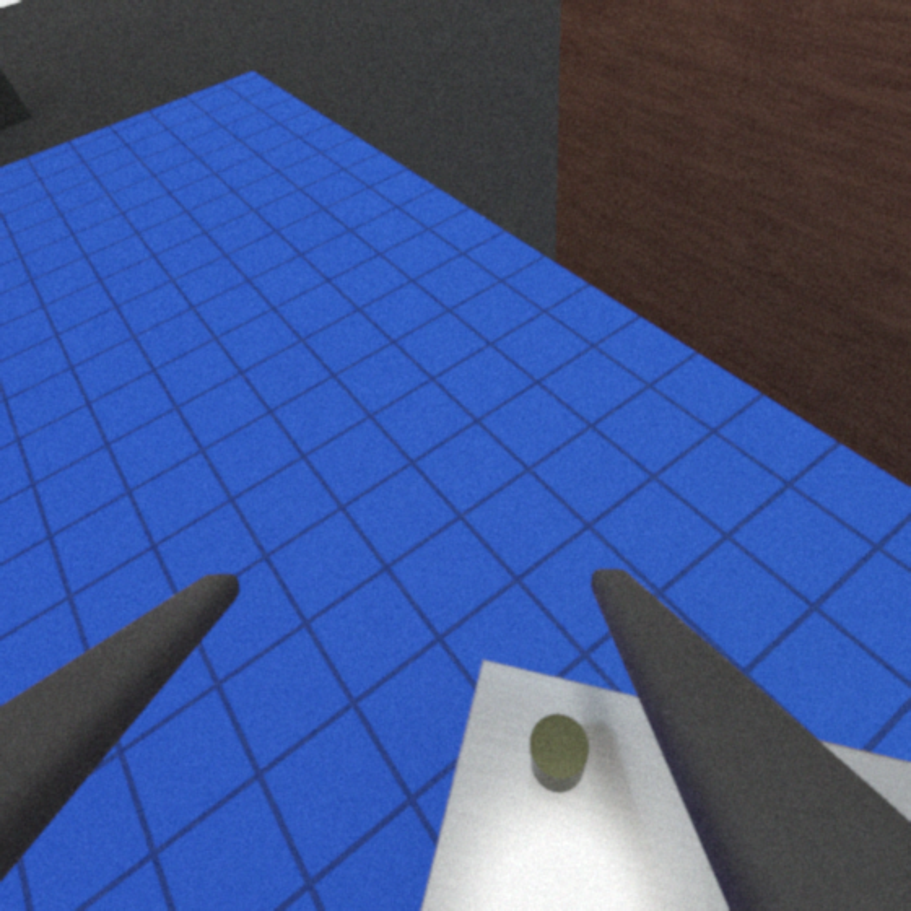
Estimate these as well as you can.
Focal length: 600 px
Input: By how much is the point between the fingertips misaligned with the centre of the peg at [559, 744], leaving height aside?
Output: 4 cm.
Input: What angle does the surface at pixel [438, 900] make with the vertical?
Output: 90 deg.
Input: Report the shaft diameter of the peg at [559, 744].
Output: 1 cm.
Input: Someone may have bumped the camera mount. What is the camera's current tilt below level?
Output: 52 deg.
